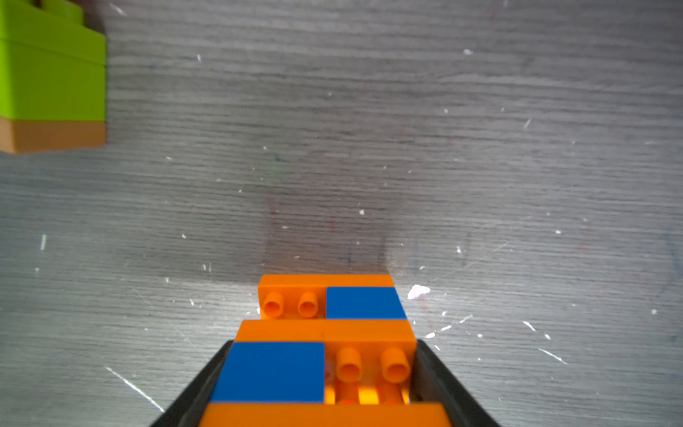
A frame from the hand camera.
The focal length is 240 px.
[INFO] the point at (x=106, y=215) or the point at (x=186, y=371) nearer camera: The point at (x=106, y=215)
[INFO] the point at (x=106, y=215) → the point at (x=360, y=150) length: 11.7 cm
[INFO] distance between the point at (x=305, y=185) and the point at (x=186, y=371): 12.6 cm
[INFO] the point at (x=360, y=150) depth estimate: 9.7 cm
